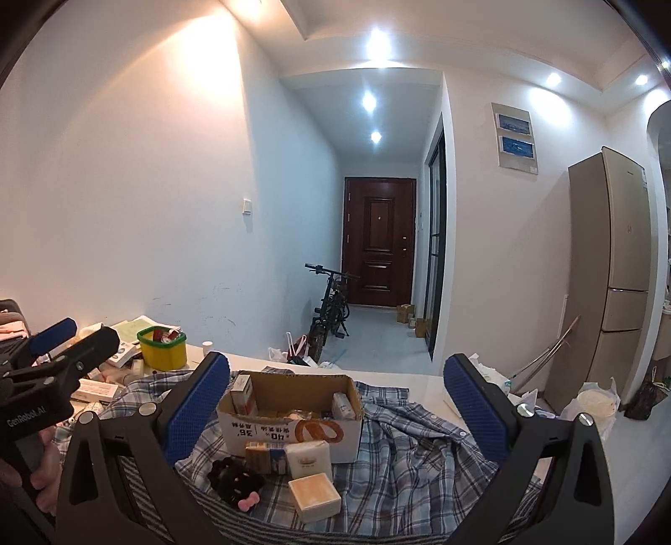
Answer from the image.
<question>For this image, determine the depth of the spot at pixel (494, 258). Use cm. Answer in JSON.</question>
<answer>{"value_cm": 140.2}</answer>
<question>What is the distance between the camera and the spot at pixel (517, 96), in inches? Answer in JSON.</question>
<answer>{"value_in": 45.6}</answer>
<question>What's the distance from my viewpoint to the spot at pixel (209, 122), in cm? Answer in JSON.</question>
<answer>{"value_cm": 99.2}</answer>
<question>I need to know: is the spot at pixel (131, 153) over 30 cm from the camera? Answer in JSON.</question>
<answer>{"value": true}</answer>
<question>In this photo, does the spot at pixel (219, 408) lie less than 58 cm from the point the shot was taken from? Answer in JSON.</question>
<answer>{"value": true}</answer>
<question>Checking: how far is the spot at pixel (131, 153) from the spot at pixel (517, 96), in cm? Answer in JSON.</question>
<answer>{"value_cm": 232.7}</answer>
